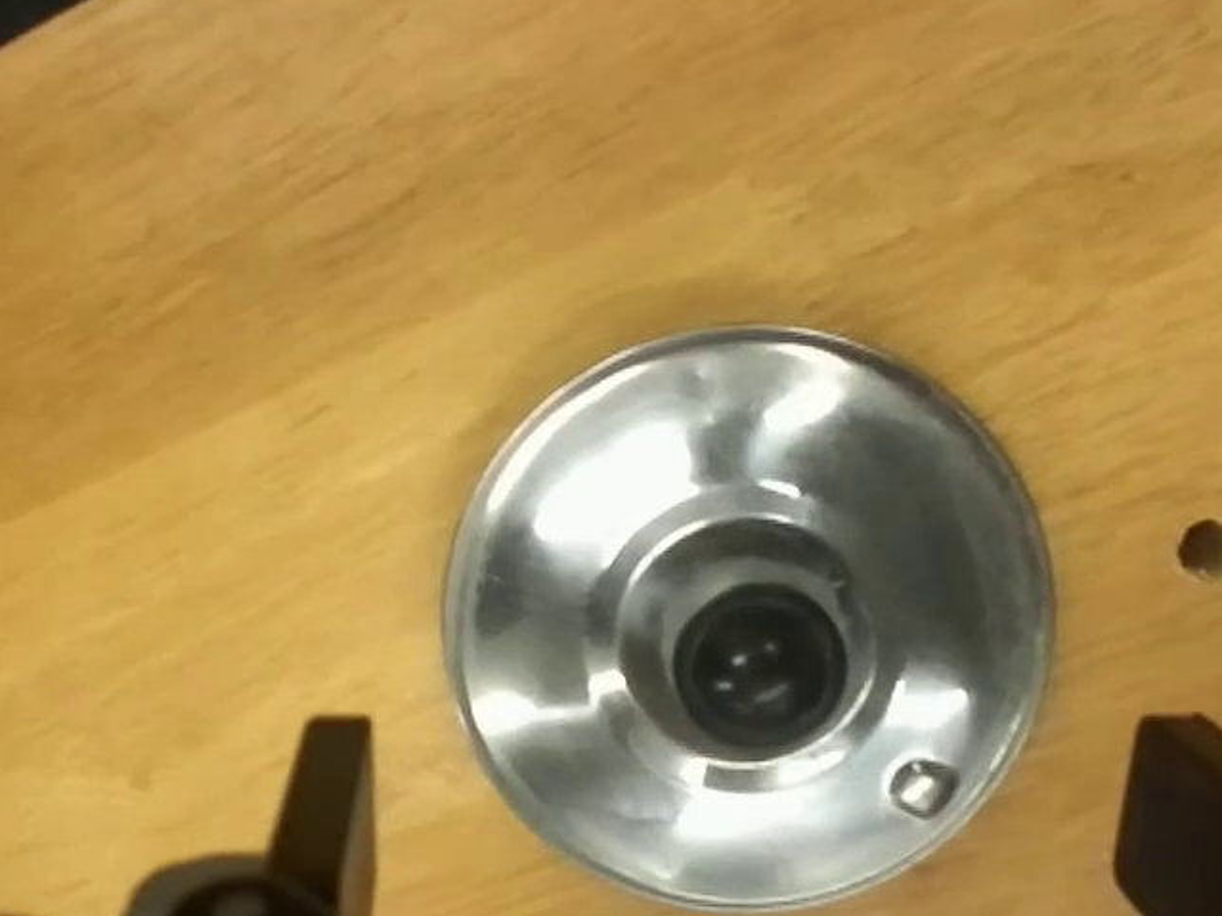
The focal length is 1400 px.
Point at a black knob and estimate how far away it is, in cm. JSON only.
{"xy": [762, 639], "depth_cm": 20.3}
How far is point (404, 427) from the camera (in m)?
0.229
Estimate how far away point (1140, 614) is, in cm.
22.5
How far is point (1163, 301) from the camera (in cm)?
21.4
